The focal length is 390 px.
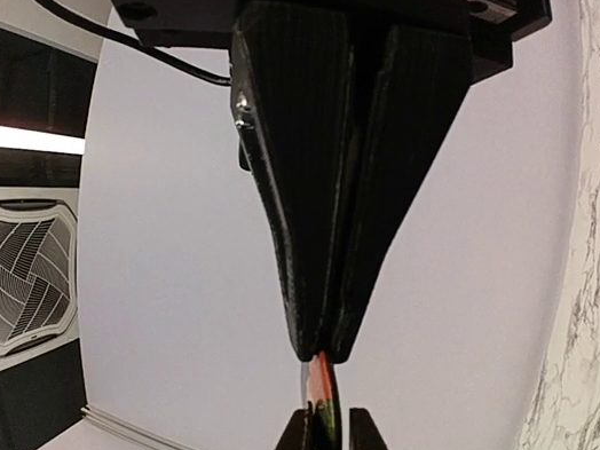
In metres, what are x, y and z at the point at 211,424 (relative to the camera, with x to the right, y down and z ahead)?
(-0.188, 0.408, 0.712)

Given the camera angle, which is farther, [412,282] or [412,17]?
[412,282]

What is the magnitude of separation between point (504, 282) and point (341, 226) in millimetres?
577

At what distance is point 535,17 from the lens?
0.072m

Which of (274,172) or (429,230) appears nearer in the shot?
(274,172)

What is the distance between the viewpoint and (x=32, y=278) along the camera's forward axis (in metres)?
1.722

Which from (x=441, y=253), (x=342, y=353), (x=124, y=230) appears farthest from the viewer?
(x=124, y=230)

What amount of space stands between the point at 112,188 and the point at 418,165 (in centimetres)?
77.4

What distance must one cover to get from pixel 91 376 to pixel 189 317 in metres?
0.357

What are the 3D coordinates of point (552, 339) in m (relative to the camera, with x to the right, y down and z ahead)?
(0.391, 0.181, 0.495)

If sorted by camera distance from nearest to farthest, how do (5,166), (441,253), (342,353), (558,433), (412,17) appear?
(412,17) → (342,353) → (558,433) → (441,253) → (5,166)

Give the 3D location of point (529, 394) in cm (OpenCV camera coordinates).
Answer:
(38.8, 29.3, 53.5)

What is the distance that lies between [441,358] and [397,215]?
1.960 feet

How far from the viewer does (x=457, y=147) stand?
0.560 meters

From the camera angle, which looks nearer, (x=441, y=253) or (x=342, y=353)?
(x=342, y=353)

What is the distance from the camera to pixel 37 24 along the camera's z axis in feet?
4.910

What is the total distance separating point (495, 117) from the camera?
539 millimetres

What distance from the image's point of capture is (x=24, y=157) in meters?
1.698

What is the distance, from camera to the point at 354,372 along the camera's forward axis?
629mm

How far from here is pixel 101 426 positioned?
0.767 meters

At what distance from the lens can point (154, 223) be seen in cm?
70.7

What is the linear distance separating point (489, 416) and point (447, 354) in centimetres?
15.2

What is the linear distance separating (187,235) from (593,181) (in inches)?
26.47
